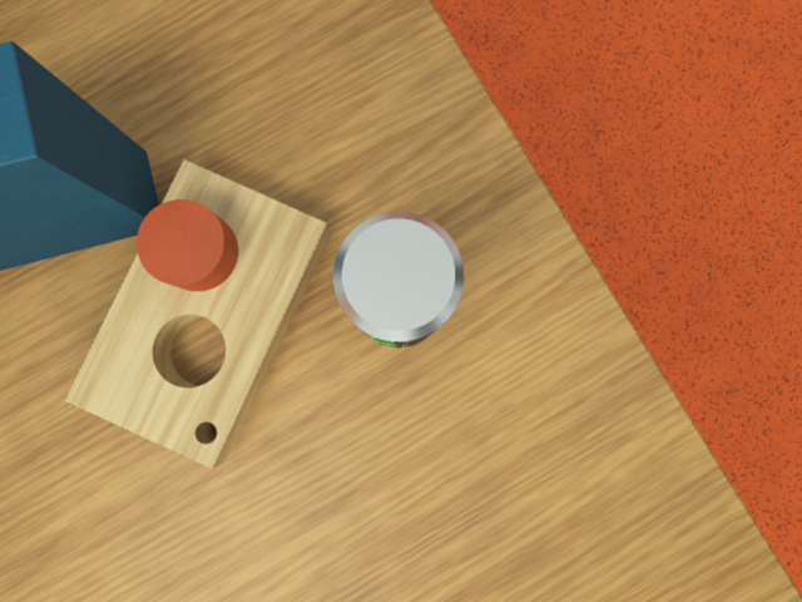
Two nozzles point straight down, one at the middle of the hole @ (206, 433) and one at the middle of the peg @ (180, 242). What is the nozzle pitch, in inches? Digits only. 4.0
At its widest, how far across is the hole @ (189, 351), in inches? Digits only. 1.6
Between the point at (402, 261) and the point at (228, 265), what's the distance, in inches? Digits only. 5.3
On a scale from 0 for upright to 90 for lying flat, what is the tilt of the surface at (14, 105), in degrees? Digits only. 90
